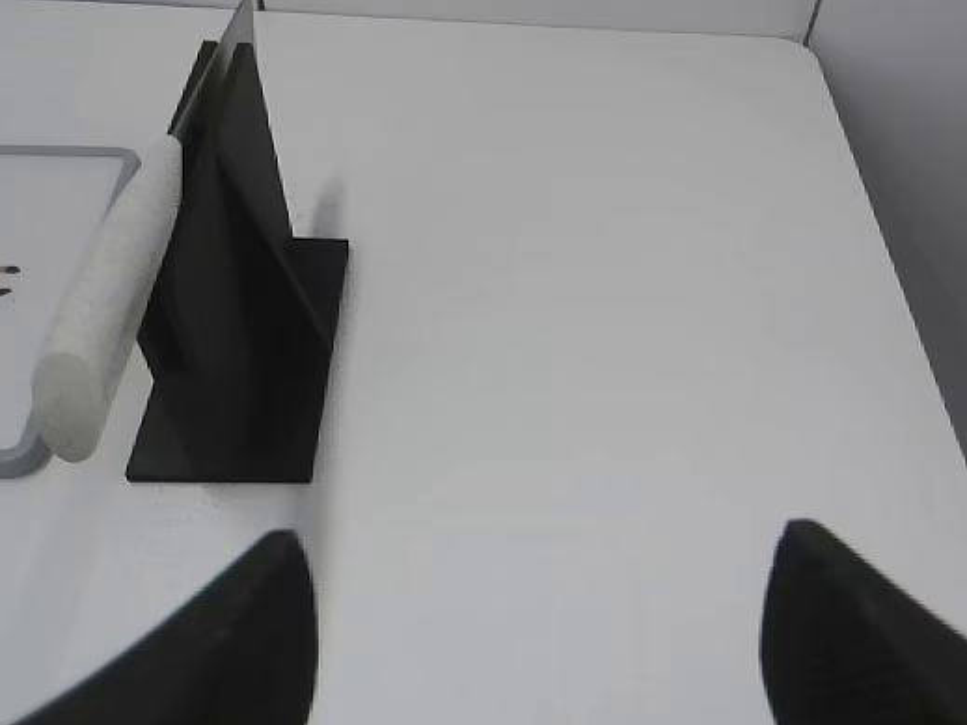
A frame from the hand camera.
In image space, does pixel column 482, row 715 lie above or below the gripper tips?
below
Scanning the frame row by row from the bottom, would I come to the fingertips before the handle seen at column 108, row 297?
yes
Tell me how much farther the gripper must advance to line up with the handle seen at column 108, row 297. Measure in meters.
0.16 meters
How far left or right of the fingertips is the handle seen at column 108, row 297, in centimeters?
left: 12 centimeters
